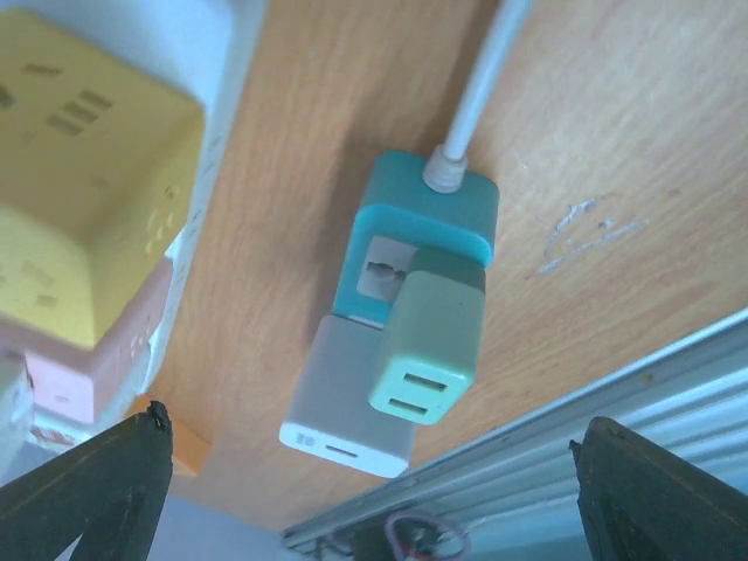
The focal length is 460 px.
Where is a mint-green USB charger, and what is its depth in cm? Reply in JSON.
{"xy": [427, 367], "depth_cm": 12.9}
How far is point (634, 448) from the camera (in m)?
0.08
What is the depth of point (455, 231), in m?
0.15
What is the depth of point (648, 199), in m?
0.16
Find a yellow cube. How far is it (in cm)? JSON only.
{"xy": [99, 140], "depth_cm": 11.1}
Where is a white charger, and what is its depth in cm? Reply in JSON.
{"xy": [331, 423], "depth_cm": 16.9}
